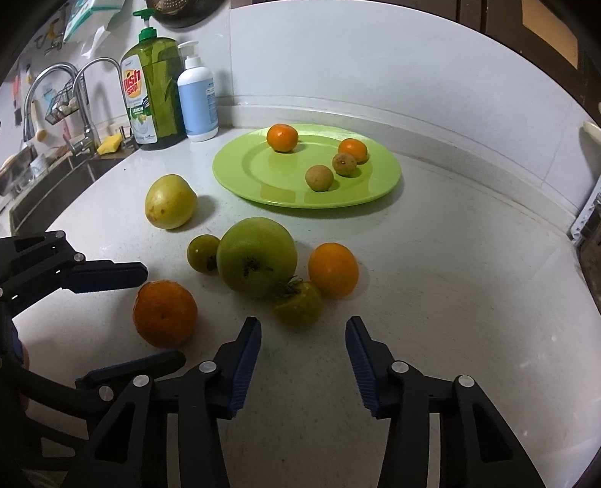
**Question:** i need the depth for pixel (261, 250)
**Answer:** 0.12 meters

**Question:** Quick sanity check: pixel (263, 332) more than 0.075 meters out from the camera?
**Answer:** yes

**Question:** Can you tell if pixel (401, 131) is closer to the camera than pixel (278, 244)?
**Answer:** no

**Question:** What depth would a depth sensor at the camera report for pixel (237, 228)?
**Answer:** 0.13 meters

